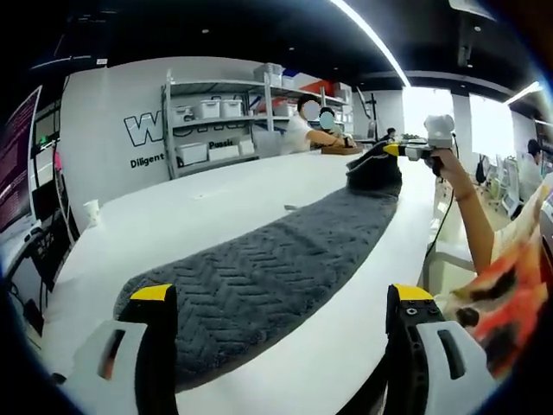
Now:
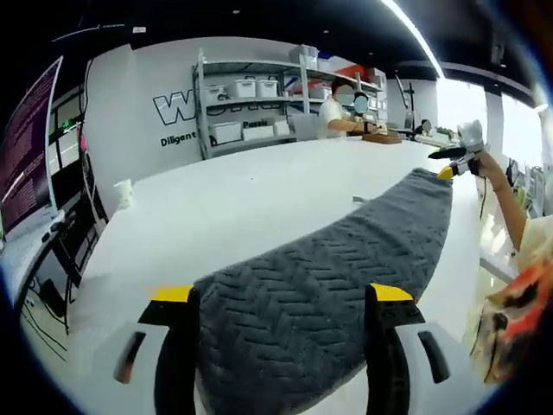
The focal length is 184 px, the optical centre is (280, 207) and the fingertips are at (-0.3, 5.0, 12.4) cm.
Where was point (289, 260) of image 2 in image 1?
[204, 261]
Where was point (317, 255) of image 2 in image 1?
[229, 257]
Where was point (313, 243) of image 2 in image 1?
[229, 247]
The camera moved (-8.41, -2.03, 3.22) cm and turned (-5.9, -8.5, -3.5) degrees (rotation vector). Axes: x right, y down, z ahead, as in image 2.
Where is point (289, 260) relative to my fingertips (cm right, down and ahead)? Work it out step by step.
In image 1: (204, 261)
Lens distortion: too large to triangulate
Depth ~ 21.8 cm
Right of the camera ~ 1.2 cm
Down from the camera ~ 6.5 cm
Offset = (right, down, depth) - fingertips = (1.2, 6.5, 21.8) - (-0.3, 5.0, 12.4) = (1.5, 1.5, 9.4) cm
Between the fingers? no
